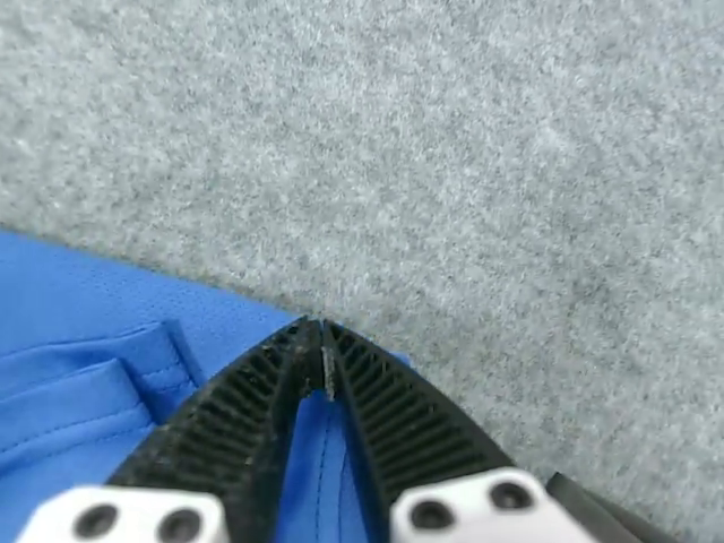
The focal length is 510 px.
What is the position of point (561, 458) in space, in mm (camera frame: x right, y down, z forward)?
(71, 67, 178)

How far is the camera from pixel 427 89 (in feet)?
0.573

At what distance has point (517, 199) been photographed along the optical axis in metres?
0.180

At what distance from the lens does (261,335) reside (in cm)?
14.6

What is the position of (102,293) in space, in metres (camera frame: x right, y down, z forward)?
(-0.068, 0.008, 0.139)

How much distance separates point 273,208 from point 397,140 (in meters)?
0.048

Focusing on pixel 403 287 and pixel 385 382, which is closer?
pixel 385 382

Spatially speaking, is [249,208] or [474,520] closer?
[474,520]

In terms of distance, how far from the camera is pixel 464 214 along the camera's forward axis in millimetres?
175

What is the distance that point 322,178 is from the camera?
165mm

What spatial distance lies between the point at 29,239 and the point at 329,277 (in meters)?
0.084

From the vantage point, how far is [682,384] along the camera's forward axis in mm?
191

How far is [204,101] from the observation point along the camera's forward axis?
0.518 feet

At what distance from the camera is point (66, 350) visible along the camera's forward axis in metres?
0.136

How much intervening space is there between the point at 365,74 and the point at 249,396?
0.114m

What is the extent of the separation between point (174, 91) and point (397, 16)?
77 millimetres

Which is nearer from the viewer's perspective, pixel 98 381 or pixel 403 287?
pixel 98 381
